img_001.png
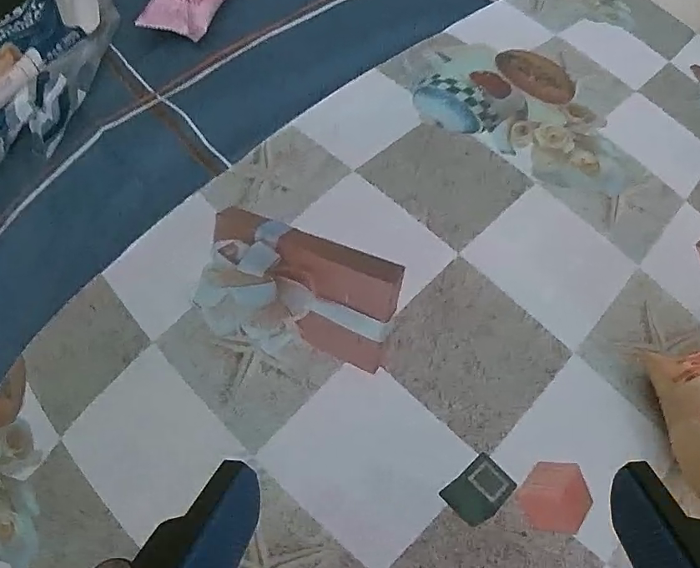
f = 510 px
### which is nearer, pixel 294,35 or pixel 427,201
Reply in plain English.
Weighing pixel 294,35 against pixel 427,201 for camera distance, the nearer is pixel 427,201.

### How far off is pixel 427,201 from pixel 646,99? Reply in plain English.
Going straight from pixel 646,99 to pixel 427,201 covers 17.4 centimetres.

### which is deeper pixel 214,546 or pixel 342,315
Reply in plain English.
In terms of distance to the camera, between pixel 214,546 and pixel 342,315 the larger belongs to pixel 342,315.

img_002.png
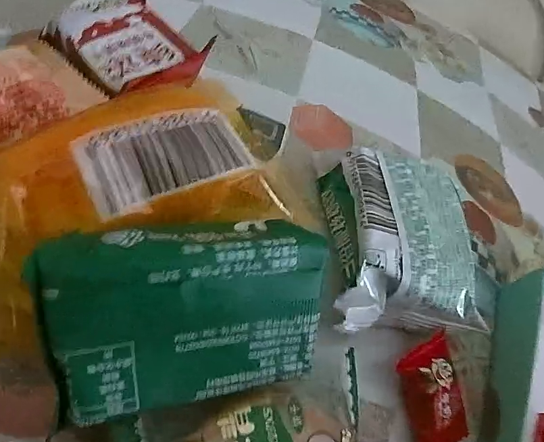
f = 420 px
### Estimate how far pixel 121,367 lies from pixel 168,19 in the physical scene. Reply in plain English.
The vector from pixel 168,19 to pixel 121,367 has a length of 18.8 centimetres.

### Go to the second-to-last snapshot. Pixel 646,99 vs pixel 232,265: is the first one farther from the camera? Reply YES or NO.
YES

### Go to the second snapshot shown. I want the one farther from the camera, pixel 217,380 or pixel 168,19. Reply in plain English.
Looking at pixel 217,380 and pixel 168,19, the one further back is pixel 168,19.

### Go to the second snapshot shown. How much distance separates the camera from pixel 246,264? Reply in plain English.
Pixel 246,264 has a depth from the camera of 9.6 centimetres.

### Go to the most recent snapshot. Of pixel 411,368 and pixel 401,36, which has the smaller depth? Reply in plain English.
Between pixel 401,36 and pixel 411,368, the nearer to the camera turns out to be pixel 411,368.

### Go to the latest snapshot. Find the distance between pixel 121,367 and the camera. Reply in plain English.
The picture puts pixel 121,367 at a depth of 8.3 centimetres.

